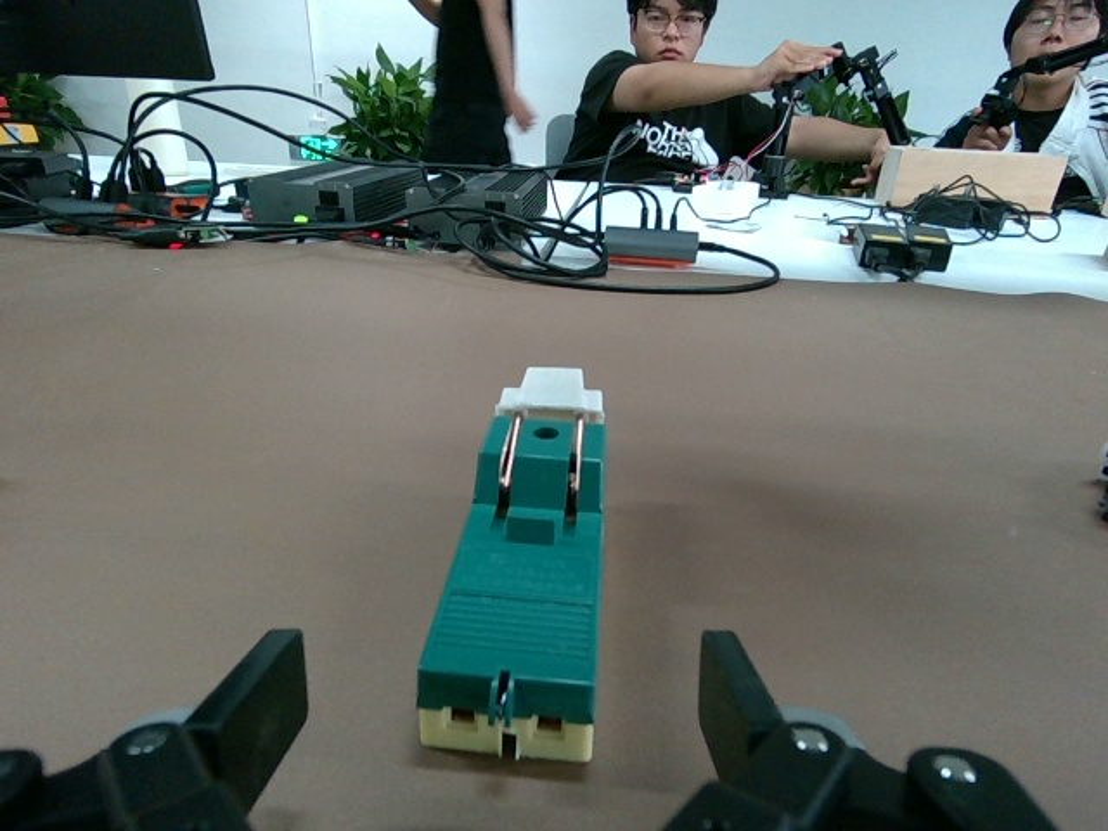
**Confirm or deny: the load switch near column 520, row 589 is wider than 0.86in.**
Yes.

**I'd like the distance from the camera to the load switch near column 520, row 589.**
~18.4cm.

